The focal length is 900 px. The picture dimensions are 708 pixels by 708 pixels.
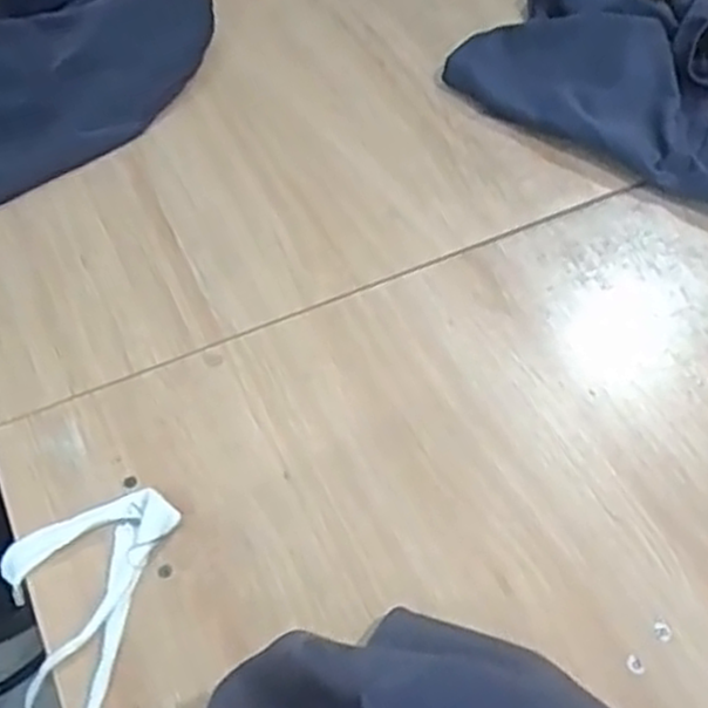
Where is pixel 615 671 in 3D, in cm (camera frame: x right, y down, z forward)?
(14.6, 17.6, 50.7)

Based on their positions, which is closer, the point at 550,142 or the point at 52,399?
the point at 52,399

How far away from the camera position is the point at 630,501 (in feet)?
1.866

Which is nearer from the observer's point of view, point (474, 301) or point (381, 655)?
point (381, 655)

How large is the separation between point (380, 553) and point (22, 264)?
350mm

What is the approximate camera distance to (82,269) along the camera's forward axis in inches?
27.00

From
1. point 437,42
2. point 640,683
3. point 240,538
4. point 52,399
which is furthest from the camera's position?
point 437,42

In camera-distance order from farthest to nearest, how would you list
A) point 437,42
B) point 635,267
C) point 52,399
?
point 437,42, point 635,267, point 52,399

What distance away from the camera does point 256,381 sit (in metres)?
0.635

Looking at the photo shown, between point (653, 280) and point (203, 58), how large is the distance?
1.517 ft

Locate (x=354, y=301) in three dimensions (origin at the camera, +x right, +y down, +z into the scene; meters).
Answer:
(0.001, -0.040, 0.672)

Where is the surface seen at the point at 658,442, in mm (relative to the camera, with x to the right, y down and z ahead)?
(203, 59, 593)

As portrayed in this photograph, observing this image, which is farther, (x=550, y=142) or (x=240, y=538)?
(x=550, y=142)

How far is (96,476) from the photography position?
59.7cm

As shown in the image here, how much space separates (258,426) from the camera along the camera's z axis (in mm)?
610

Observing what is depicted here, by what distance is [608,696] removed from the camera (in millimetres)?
500

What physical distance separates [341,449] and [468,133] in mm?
348

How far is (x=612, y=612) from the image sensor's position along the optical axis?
0.524 meters

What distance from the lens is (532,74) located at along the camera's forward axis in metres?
0.825

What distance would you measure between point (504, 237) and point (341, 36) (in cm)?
27.6

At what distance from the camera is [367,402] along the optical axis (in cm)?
61.3

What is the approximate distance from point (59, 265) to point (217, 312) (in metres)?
0.126

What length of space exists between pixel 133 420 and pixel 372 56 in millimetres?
433
